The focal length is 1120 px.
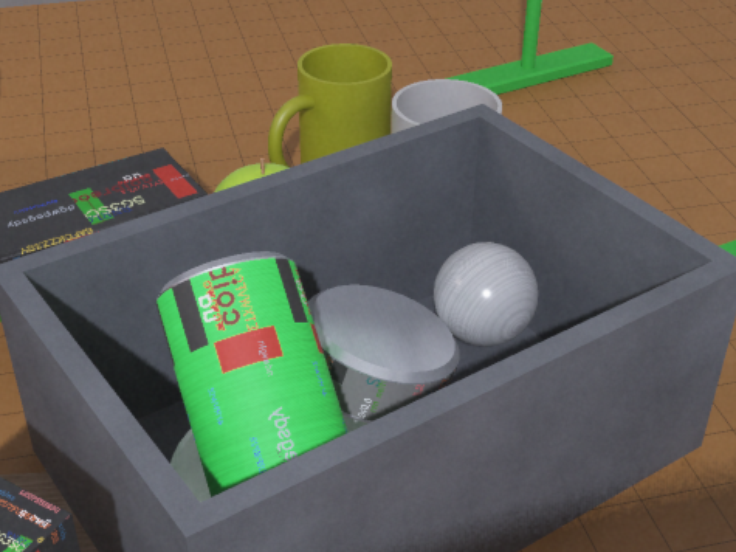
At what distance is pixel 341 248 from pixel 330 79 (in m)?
0.21

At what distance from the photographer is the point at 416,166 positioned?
0.65m

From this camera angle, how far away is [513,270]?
1.937ft

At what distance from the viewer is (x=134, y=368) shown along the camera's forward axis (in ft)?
1.95

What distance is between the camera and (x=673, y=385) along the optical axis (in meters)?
0.55

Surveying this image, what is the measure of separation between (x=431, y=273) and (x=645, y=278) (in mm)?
157

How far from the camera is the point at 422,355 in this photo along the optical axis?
1.865 feet

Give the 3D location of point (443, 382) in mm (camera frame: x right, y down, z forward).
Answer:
(39, 54, 568)

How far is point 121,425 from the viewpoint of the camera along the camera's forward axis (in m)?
0.44

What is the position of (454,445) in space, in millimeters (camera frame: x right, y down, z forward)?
(36, 71, 466)

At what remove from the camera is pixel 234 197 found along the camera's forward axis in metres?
0.58

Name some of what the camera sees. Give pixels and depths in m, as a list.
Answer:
- ball (485, 293): 0.584 m
- can (381, 349): 0.562 m

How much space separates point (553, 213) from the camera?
0.63 metres
